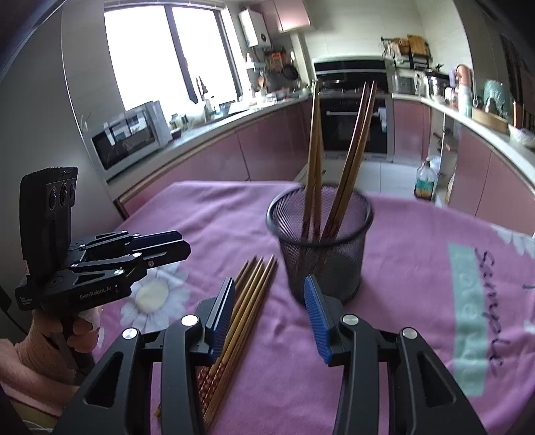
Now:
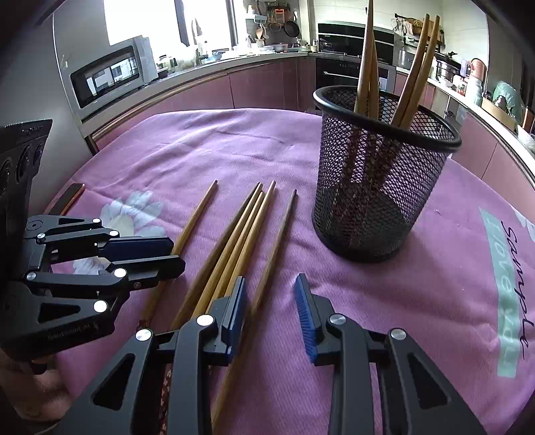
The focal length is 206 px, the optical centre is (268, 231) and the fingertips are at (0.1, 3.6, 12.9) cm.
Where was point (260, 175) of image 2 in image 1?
[256, 248]
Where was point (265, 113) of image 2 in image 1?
[262, 187]
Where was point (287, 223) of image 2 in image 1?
[267, 284]
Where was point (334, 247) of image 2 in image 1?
[299, 301]
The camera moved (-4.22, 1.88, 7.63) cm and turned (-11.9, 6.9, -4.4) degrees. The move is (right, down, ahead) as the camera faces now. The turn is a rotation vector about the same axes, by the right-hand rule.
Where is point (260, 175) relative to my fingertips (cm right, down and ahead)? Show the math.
Match in image 1: (256, 248)
Lens distortion: small
With the camera's turn undone = (256, 248) rotated by (11.9, -6.9, 4.4) degrees = (231, 203)
Shift in x = 231 - 260 = -29 px
Pixels from centre = 231 - 268 = -37 px
Depth = (focal length * move right - pixels from centre * move ahead) / shift = (206 * (-4.22) - (-37) * 7.63) / (-29) = (-869.32 - (-282.31)) / (-29) = -587.01 / (-29) = 20.2 cm
Right of the camera: about -0.8 cm
Down from the camera: about -5.7 cm
From the fingertips = (right, down, depth) - fingertips = (-0.8, -5.7, 20.2) - (0.1, 3.6, 12.9) = (-0.9, -9.3, 7.3) cm
If I closed now, would that point be between the fingertips? no
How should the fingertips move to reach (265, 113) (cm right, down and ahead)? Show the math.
Match in image 1: (262, 187)
Lens distortion: significant, but it mostly cancels in the depth
With the camera's turn undone = (262, 187) rotated by (11.9, -6.9, 4.4) degrees = (241, 137)
Shift in x = 241 - 265 = -24 px
Pixels from centre = 241 - 268 = -27 px
Depth = (focal length * move right - pixels from centre * move ahead) / shift = (206 * (-4.22) - (-27) * 7.63) / (-24) = (-869.32 - (-206.01)) / (-24) = -663.31 / (-24) = 27.6 cm
Right of the camera: about -0.4 cm
Down from the camera: about -18.0 cm
From the fingertips = (right, down, depth) - fingertips = (-0.4, -18.0, 27.6) - (0.1, 3.6, 12.9) = (-0.5, -21.6, 14.7) cm
If I closed now, would that point be between the fingertips? no
